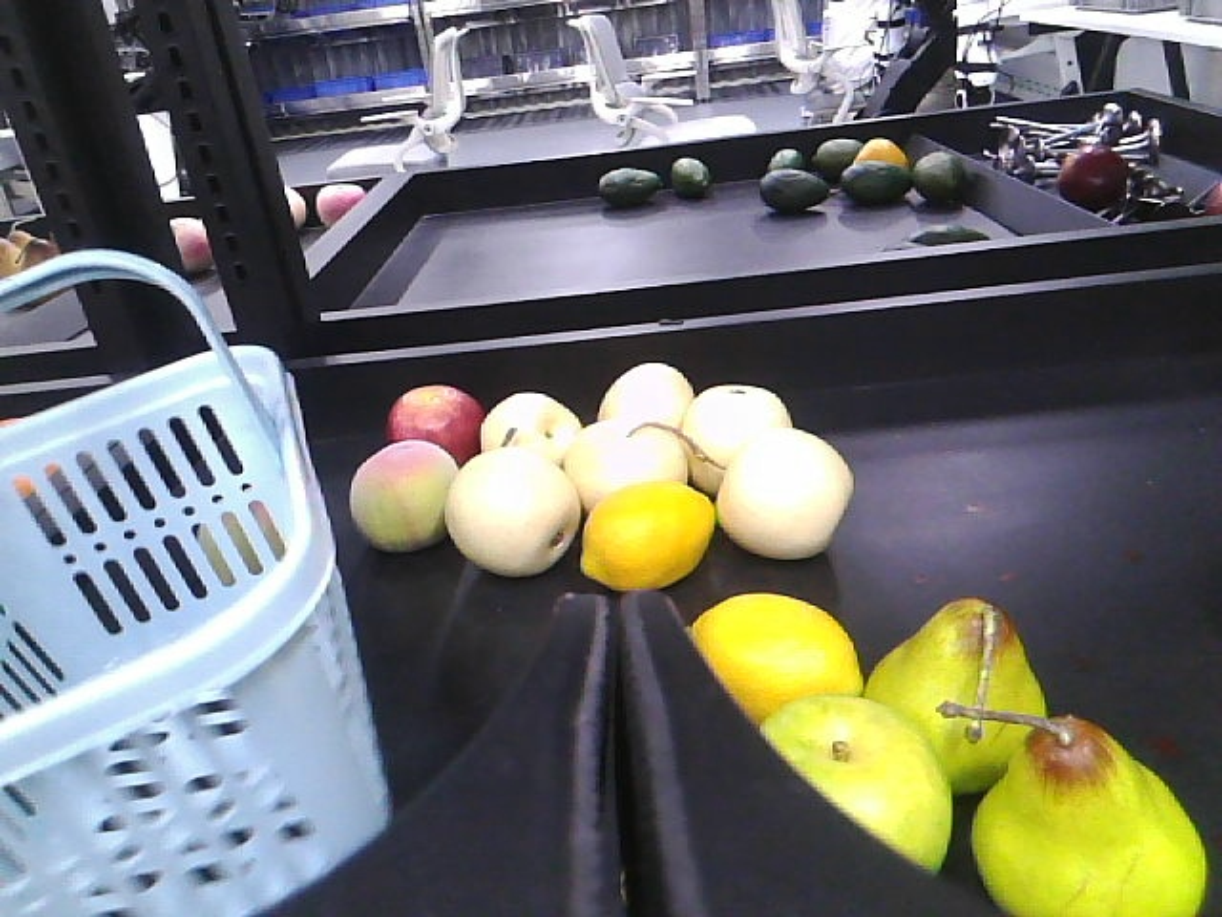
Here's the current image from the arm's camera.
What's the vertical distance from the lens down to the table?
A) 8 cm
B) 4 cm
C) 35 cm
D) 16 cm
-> C) 35 cm
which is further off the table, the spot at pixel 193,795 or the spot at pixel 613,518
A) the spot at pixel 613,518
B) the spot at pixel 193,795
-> B) the spot at pixel 193,795
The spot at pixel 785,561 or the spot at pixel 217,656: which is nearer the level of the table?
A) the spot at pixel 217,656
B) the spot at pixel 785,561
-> B) the spot at pixel 785,561
